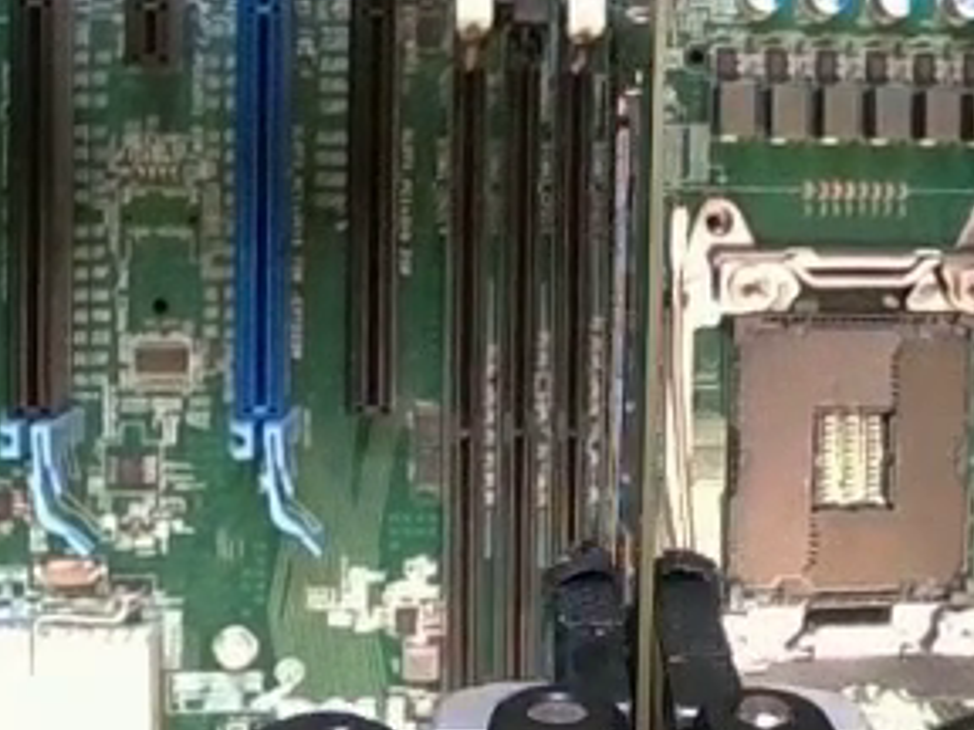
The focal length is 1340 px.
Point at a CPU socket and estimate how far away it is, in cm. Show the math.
Pixel: (864, 424)
Endpoints: (858, 604), (867, 249)
Apparent size = sqrt((867 - 858)^2 + (604 - 249)^2) = 355 px
True size: about 7.1 cm
Distance = focal length * true size / apparent size = 1340 * 7.1 / 355 = 26.8 cm
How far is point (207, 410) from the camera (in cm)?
25.4
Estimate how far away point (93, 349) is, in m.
0.252
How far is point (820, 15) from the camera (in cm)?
26.0
